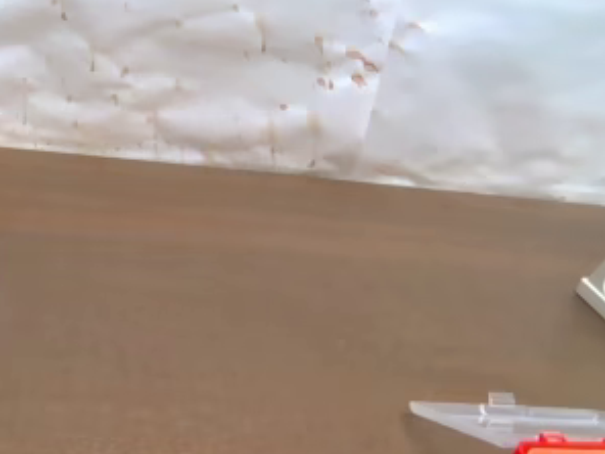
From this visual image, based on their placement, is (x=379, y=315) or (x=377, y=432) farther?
(x=379, y=315)

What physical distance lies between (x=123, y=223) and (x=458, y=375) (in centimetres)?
25.8

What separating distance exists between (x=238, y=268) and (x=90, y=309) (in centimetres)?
12.2

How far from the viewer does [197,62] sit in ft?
1.925

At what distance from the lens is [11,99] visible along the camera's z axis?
1.816 feet

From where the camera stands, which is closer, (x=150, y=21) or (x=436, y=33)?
(x=150, y=21)

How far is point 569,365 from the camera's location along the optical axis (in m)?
0.478

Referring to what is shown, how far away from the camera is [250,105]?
24.31 inches

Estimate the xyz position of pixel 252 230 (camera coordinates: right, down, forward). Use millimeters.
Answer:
(-41, 3, 536)

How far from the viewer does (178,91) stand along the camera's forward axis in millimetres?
593

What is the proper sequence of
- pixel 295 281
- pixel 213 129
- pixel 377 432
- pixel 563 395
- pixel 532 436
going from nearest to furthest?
pixel 377 432 < pixel 532 436 < pixel 563 395 < pixel 295 281 < pixel 213 129

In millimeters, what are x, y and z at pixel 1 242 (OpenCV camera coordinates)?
(-208, 9, 431)

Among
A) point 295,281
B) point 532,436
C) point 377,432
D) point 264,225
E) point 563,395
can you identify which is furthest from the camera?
point 264,225

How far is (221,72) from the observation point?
59.7 centimetres

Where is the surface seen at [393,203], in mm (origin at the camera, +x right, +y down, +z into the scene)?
(80, -20, 648)

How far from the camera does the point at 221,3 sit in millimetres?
572

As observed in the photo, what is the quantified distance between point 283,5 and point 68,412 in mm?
403

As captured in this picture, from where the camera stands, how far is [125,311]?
40.0 centimetres

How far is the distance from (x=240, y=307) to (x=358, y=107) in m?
0.281

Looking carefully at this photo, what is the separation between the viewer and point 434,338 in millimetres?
464

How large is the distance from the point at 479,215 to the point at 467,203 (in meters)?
0.024

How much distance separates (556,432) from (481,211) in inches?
11.98

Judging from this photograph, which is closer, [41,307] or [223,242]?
[41,307]
